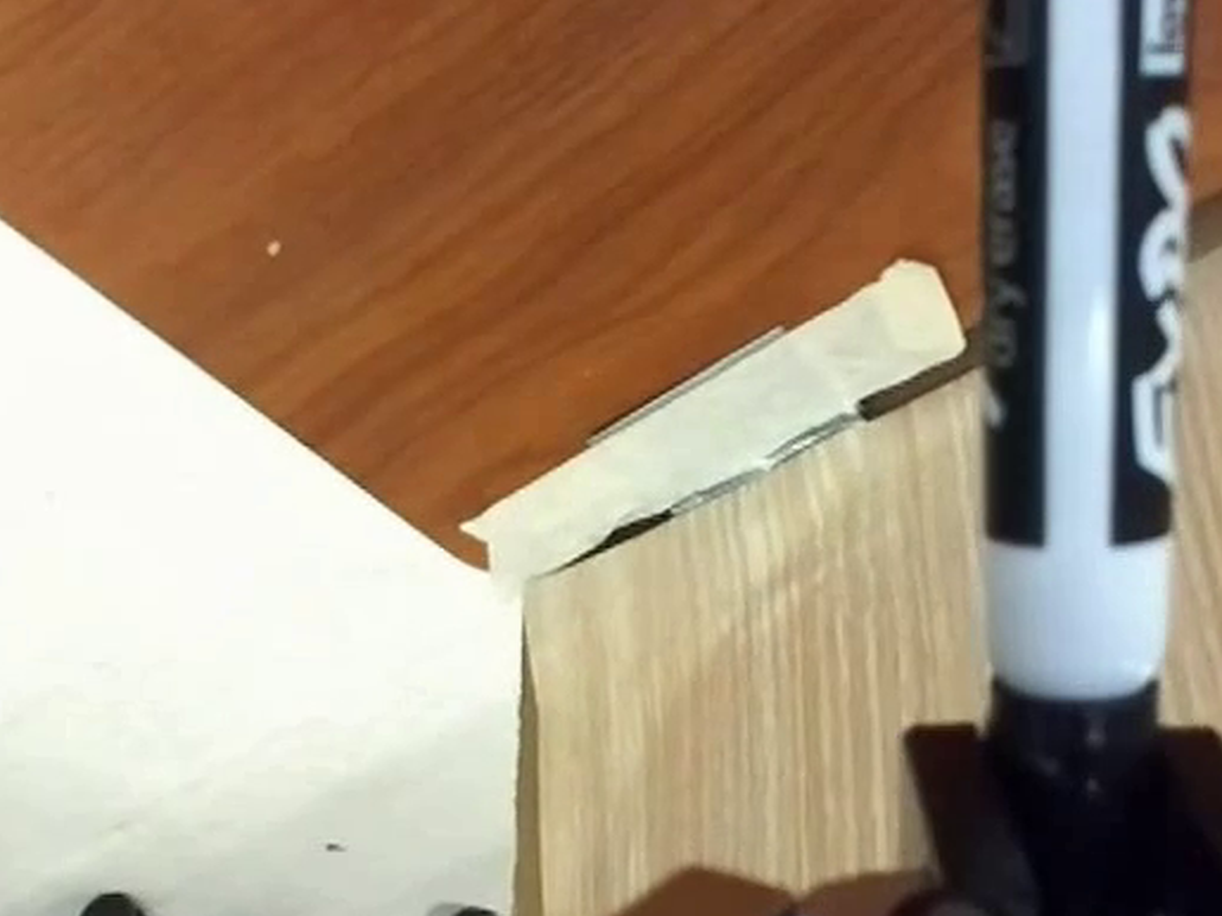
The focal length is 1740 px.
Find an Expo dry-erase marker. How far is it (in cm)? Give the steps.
Location: (1083, 264)
Endpoints: (980, 367), (1177, 368)
Apparent size = sqrt((1177 - 980)^2 + (368 - 367)^2) = 197 px
Actual size ≈ 1.7 cm
Distance = focal length * actual size / apparent size = 1740 * 1.7 / 197 = 15.0 cm
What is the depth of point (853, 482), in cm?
34.4
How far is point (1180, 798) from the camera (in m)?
0.16
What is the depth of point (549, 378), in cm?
33.3
